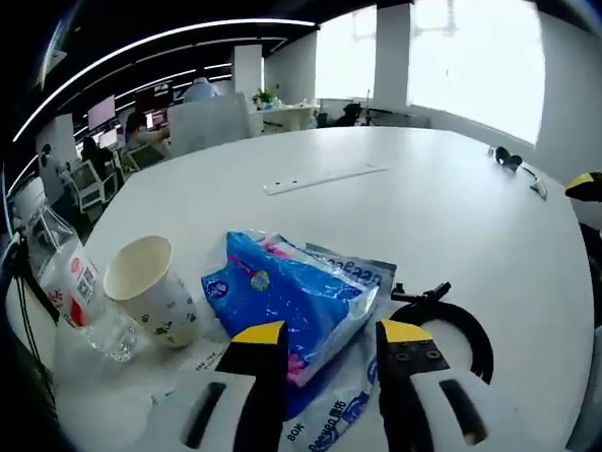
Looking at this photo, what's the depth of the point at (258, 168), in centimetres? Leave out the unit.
50.4
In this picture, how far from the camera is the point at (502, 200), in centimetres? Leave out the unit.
34.5
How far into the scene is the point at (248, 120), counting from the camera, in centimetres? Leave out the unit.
106.3
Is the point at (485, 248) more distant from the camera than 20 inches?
No
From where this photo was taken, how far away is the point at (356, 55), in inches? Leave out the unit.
103.8
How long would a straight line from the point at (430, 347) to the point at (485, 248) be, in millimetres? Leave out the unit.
259
